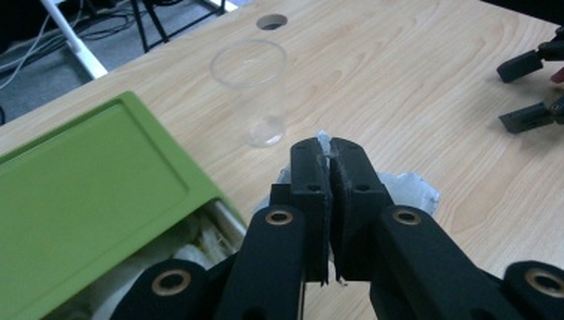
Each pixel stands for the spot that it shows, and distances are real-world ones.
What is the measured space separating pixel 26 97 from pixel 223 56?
5.595 ft

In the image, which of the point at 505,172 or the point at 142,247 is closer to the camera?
the point at 142,247

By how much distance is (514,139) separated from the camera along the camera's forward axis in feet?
1.053

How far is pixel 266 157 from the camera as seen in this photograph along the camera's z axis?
1.138 feet

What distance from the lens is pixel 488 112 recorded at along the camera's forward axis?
0.348 m

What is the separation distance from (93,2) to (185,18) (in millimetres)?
611

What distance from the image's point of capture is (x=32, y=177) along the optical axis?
7.78 inches

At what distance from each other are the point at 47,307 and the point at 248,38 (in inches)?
17.07

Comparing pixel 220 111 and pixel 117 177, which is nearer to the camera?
pixel 117 177

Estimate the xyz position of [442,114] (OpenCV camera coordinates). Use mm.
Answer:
(180, -51, 354)

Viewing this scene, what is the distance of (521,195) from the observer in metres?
0.284

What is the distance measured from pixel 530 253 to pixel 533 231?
2.2cm

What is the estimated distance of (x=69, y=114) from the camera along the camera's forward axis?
43.2cm

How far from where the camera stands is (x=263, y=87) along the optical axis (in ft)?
0.923

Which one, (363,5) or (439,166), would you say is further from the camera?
(363,5)

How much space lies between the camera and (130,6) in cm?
197.8

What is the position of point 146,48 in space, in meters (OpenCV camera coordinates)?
(-0.581, -0.480, 1.407)
